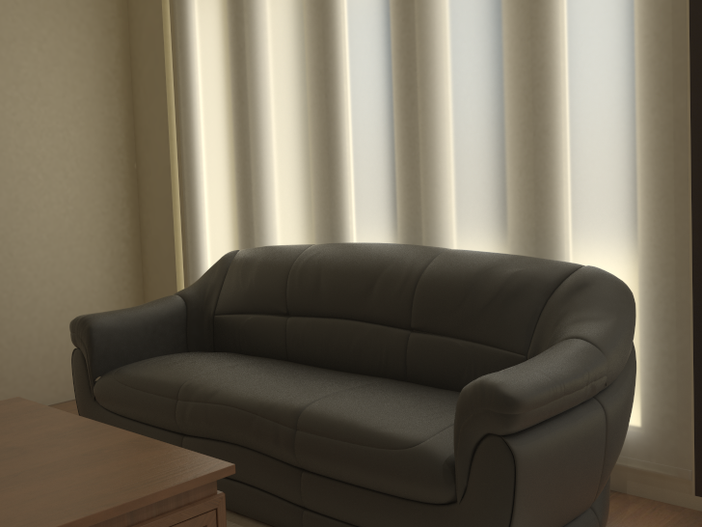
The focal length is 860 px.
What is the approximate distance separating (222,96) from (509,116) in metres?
1.77

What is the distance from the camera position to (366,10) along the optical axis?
3789mm

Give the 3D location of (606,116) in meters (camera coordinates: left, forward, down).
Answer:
(-0.92, 3.10, -0.53)

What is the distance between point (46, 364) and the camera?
4.77 metres

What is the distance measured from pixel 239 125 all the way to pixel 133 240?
118cm

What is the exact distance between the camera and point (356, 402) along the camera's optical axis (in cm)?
284

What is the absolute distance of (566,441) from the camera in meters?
2.48

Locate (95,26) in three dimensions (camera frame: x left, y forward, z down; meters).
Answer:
(1.48, 4.90, -1.38)

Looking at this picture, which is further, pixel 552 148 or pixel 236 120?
pixel 236 120

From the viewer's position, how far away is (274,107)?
4252 mm

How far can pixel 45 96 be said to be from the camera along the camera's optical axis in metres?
4.69

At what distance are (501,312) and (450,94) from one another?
3.36ft

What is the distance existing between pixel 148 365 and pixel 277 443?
3.13 feet

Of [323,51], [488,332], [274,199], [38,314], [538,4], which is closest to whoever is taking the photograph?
[488,332]

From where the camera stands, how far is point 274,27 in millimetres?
4195

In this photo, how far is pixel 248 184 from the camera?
444 cm

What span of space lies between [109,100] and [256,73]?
1162mm

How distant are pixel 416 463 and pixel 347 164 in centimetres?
180

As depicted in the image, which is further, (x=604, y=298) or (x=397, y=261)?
(x=397, y=261)

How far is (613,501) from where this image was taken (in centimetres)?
315

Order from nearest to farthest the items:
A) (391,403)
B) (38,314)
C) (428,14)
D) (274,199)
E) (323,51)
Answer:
(391,403), (428,14), (323,51), (274,199), (38,314)

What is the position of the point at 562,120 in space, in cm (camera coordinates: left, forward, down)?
(-79, 321, -54)

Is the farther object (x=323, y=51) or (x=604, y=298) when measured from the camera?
(x=323, y=51)
